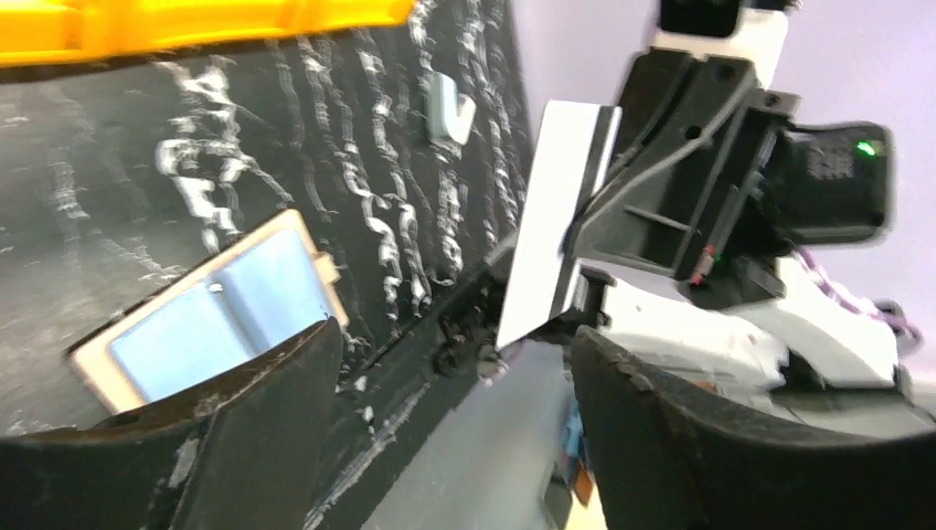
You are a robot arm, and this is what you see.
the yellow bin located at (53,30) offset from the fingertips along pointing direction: 114 millimeters
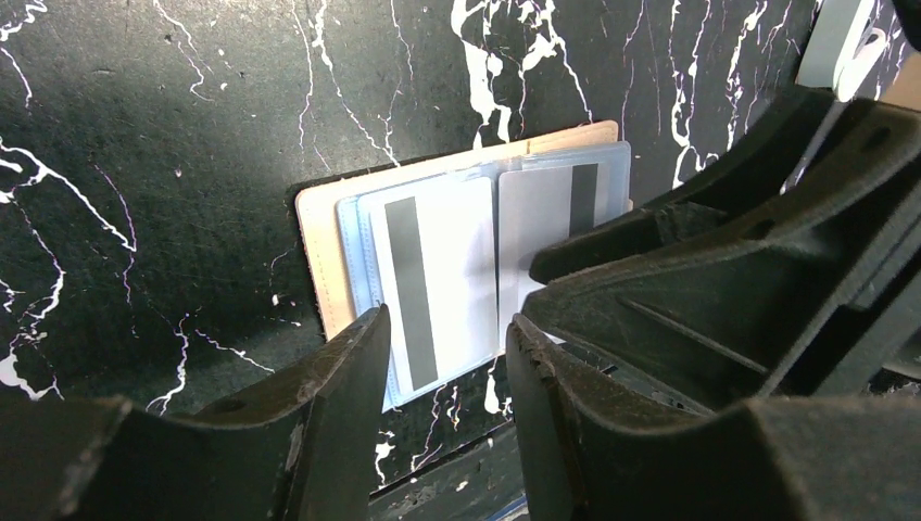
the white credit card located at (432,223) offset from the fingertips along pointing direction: 51 millimeters
